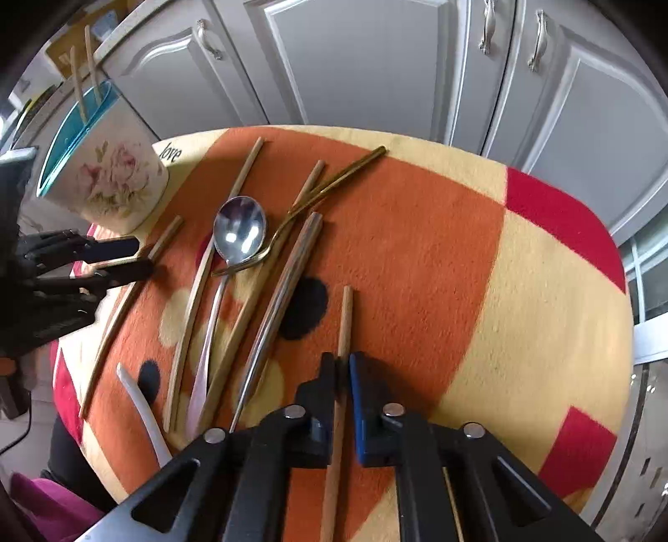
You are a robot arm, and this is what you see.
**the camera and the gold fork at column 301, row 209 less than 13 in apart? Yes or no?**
yes

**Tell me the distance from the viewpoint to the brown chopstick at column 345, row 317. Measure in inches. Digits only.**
5

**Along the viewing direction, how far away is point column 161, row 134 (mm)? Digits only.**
549

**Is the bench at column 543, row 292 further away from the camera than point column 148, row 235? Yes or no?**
no

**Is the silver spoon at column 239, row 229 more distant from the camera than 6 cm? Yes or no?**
yes

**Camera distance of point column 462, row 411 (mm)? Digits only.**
109

